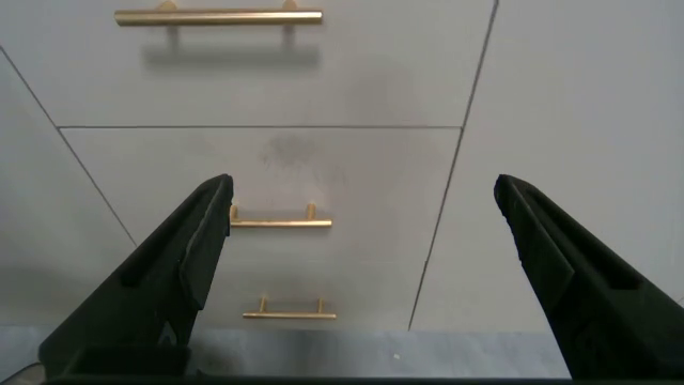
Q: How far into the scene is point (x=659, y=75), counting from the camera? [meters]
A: 0.284 m
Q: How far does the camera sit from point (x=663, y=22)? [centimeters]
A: 25.5 cm
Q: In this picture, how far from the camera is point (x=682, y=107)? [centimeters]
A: 30.6 cm
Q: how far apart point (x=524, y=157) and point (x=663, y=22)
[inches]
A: 5.5 in
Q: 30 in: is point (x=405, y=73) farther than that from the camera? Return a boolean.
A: false
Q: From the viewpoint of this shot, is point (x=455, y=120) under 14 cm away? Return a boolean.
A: false
